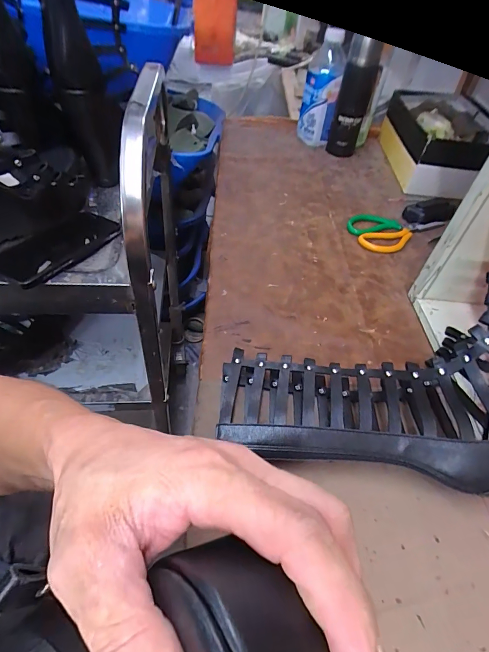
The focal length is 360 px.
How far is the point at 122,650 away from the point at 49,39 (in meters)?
0.676

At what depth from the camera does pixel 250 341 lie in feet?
1.451

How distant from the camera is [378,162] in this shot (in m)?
0.811

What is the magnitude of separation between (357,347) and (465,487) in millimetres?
185

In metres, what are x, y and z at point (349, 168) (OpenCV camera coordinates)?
(0.232, -0.349, 0.792)

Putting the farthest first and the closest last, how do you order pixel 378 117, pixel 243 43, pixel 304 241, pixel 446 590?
pixel 243 43 > pixel 378 117 > pixel 304 241 > pixel 446 590

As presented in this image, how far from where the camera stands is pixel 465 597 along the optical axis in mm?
289

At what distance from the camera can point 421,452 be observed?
320 mm

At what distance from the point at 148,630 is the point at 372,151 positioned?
3.164ft

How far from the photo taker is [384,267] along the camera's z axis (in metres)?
0.570

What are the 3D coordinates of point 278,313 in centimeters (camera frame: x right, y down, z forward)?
(4.5, -1.6, 47.7)

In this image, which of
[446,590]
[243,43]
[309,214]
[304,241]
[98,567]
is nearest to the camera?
[98,567]

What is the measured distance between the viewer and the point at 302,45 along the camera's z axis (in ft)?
4.481

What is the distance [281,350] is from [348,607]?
13.52 inches

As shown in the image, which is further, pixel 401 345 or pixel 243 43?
pixel 243 43

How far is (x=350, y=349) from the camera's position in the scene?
44.9 centimetres

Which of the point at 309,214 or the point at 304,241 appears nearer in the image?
the point at 304,241

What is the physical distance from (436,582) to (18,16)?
0.827m

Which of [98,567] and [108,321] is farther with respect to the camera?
[108,321]

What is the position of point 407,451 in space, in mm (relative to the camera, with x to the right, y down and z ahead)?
(146, 112, 322)

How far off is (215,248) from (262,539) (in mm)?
487

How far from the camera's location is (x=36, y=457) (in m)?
0.195

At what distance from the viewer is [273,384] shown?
395 mm
